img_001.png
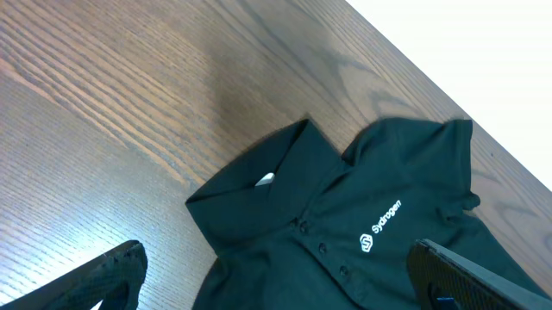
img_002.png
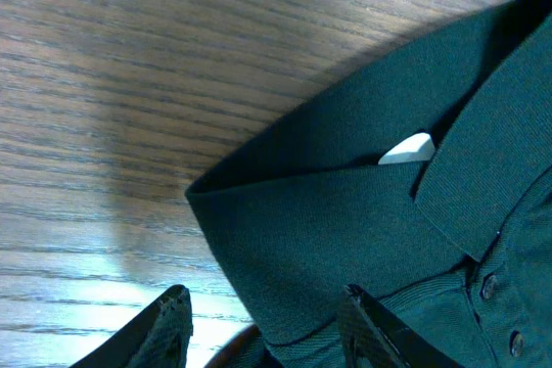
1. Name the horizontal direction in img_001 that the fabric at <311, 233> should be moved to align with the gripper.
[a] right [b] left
[b] left
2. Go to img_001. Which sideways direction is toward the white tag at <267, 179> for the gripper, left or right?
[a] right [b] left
[b] left
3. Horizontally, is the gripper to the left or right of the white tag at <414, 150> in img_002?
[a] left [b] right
[a] left
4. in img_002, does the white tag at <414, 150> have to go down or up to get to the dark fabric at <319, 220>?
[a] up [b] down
[b] down
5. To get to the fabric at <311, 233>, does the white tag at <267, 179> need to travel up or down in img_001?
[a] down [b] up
[a] down
